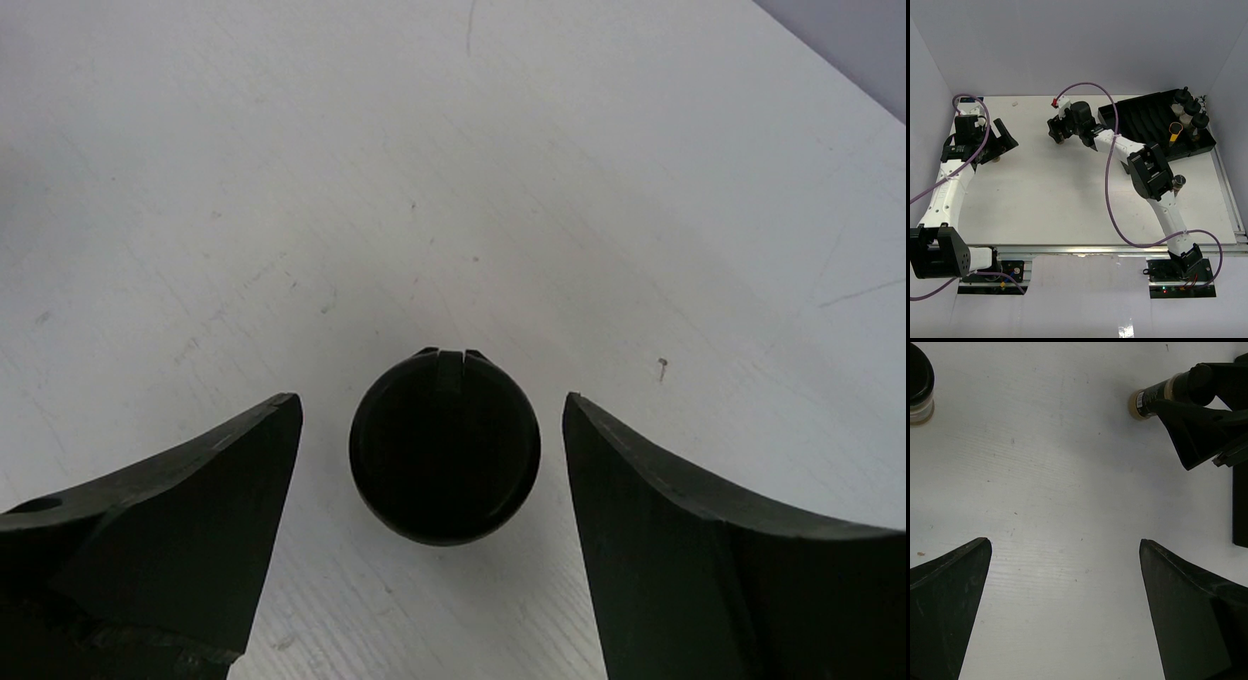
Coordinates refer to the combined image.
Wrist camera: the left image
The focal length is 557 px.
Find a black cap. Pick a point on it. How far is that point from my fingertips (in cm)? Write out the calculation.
Where the fingertips would meet: pixel (430, 410), depth ≈ 14.9 cm
Black cap: pixel (444, 450), depth ≈ 11.3 cm
Ahead = object depth - fingertip depth = 11.3 - 14.9 = -3.6 cm
Right of the fingertips ≈ 0.4 cm
Down from the fingertips ≈ 0.4 cm
Total distance = √(ahead² + right² + down²) = √((-3.6)² + 0.4² + 0.4²) = 3.6 cm
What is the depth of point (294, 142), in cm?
25.2
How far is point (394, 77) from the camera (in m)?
0.26
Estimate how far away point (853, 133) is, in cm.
25.2
